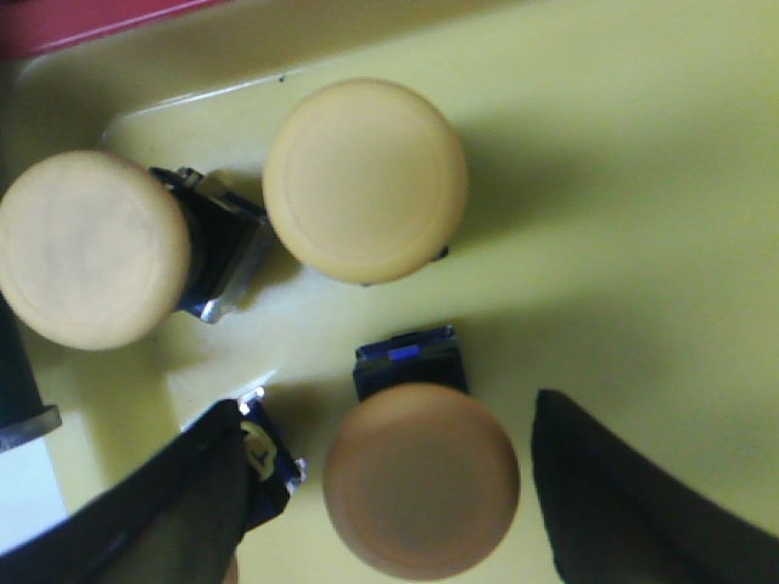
Prompt: A horizontal line sweeps down the photo from the top edge. Which of the yellow-capped button at column 422, row 473 or the yellow button at column 366, row 175 does it touch first?
Response: The yellow button.

Prompt: Would the yellow tray at column 610, row 274 have to move rightward in the picture to reach its centre?
Response: No.

